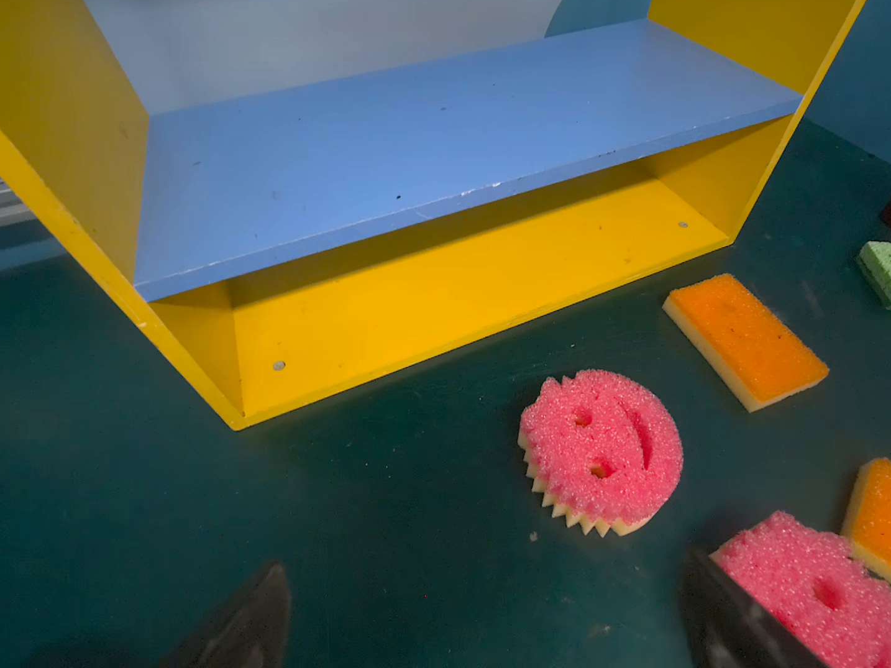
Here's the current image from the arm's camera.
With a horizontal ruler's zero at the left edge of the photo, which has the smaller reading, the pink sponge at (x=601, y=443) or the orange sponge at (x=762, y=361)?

The pink sponge

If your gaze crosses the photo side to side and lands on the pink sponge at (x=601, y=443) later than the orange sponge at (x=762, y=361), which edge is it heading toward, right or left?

Left

